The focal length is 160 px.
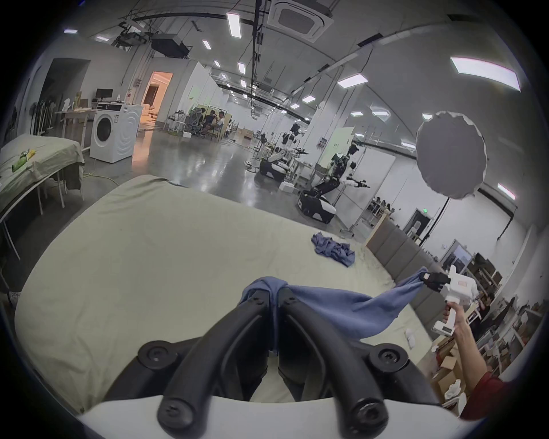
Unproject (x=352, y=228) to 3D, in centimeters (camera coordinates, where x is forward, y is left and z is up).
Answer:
(301.0, -155.1, -16.6)

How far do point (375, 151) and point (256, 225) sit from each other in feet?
10.895

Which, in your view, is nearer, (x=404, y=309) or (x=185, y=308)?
(x=185, y=308)

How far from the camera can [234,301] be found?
0.443 meters

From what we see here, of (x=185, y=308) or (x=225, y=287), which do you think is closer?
(x=185, y=308)

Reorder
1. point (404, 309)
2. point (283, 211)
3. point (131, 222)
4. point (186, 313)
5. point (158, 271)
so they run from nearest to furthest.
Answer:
point (186, 313), point (158, 271), point (131, 222), point (404, 309), point (283, 211)

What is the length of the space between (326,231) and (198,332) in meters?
2.606

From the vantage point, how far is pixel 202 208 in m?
0.793

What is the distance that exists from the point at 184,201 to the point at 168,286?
0.525 m

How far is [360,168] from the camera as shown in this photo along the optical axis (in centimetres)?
321.7

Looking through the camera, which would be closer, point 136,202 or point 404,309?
point 136,202

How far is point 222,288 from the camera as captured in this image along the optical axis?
465 mm

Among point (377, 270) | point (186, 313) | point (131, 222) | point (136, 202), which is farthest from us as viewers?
point (377, 270)

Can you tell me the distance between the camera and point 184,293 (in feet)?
1.271

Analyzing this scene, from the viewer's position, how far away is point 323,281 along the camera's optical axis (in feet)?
2.346

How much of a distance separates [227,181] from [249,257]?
93.09 inches

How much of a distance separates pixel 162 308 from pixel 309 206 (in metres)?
2.660

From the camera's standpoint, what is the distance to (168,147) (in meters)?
3.145

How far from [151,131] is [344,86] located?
628.3 centimetres

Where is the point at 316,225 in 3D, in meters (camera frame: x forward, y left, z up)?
(2.663, -0.697, -0.096)

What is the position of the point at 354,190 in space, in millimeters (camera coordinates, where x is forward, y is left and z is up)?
(3227, -1752, 641)

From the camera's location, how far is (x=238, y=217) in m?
0.886

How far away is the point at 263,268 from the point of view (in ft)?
2.058
